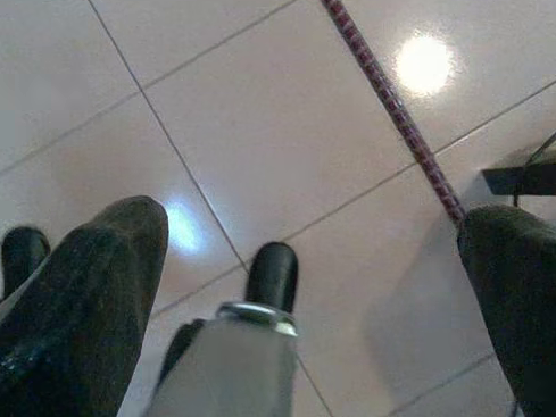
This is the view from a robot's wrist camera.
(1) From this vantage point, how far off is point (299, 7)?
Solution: About 634 millimetres from the camera.
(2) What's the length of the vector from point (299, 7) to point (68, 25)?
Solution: About 330 millimetres, straight-line.
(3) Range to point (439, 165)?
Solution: Estimated at 642 millimetres.
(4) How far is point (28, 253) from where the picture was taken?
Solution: Point (28, 253) sits about 643 millimetres away.
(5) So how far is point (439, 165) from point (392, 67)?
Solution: approx 150 millimetres
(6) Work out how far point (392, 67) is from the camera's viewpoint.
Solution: Estimated at 635 millimetres.
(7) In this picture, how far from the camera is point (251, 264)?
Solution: It's roughly 658 millimetres from the lens.
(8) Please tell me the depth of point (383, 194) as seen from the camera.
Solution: Point (383, 194) sits about 653 millimetres away.
